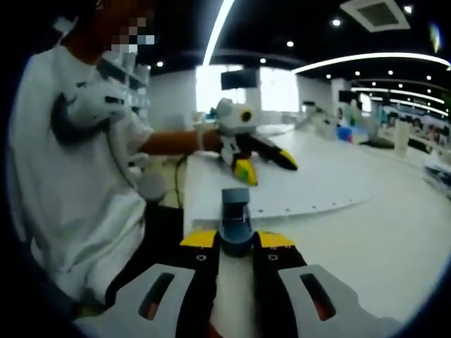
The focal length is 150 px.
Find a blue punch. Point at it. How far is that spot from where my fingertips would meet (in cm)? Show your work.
Where the fingertips would meet: at (246, 225), depth ≈ 12.8 cm
Blue punch: at (237, 232), depth ≈ 10.8 cm
Forward = object depth − fingertip depth = 10.8 − 12.8 = -2.0 cm
Right of the fingertips ≈ -0.9 cm
Down from the fingertips ≈ -0.2 cm
Straight-line distance = √(forward² + right² + down²) = √((-2.0)² + (-0.9)² + (-0.2)²) = 2.2 cm
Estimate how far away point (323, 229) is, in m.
0.12
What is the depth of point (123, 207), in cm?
27.0
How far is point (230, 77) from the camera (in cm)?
214.5
